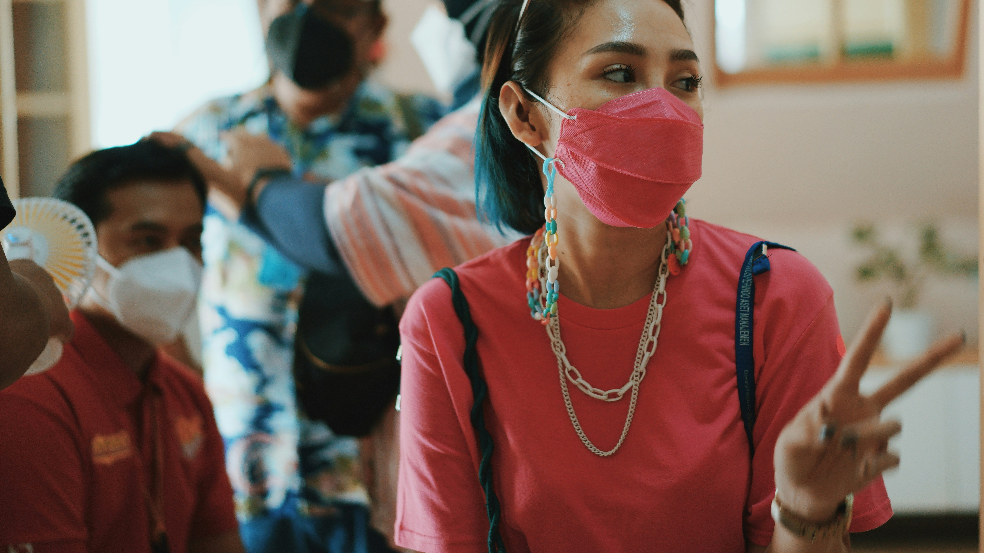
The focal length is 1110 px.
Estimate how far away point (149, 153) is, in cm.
118.7
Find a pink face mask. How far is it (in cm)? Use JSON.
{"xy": [631, 155], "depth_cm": 91.6}
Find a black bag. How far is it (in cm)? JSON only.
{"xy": [344, 356], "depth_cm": 127.6}
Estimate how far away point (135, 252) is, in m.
1.151
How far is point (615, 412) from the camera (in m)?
0.918
